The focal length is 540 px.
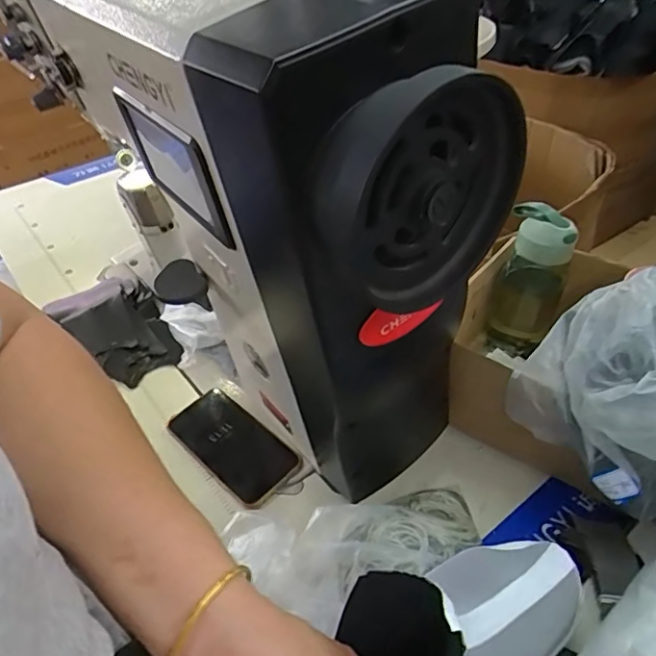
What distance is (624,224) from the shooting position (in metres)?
2.586

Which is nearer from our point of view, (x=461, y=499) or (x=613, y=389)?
(x=613, y=389)

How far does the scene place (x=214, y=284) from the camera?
47.5cm

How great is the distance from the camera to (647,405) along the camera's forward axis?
1.246ft

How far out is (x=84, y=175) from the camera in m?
1.134

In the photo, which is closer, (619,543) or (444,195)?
(444,195)

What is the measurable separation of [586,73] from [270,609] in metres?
2.306

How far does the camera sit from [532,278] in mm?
657

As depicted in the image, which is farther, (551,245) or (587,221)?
(587,221)

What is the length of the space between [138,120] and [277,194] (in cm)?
16.8

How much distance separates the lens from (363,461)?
1.578ft

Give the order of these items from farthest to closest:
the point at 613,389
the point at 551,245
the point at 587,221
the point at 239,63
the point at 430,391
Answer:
the point at 587,221 → the point at 551,245 → the point at 430,391 → the point at 613,389 → the point at 239,63

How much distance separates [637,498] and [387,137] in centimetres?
34.9

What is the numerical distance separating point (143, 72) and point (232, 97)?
0.109m

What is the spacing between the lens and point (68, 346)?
1.072 ft

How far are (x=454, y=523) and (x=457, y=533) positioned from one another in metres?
0.011

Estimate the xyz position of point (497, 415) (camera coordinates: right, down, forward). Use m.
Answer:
(0.166, 0.085, 0.525)

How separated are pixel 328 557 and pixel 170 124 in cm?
35.9

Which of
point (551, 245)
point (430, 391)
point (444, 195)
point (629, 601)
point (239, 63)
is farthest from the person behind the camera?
point (551, 245)

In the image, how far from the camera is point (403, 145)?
230mm

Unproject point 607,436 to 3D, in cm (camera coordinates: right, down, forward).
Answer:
(21.6, 8.4, 41.5)

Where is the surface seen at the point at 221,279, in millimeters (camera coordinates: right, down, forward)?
(-87, -40, 441)

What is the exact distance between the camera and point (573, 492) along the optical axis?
21.05 inches
